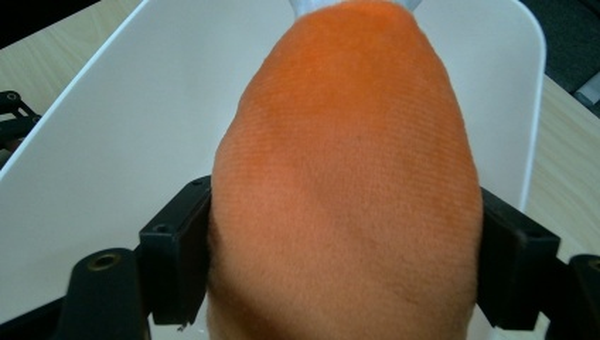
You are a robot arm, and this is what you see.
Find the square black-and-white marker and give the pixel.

Square black-and-white marker not found.

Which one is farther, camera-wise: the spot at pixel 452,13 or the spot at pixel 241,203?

The spot at pixel 452,13.

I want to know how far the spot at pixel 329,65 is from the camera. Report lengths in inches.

2.8 inches.

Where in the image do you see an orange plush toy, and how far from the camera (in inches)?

347,186, 2.6 inches

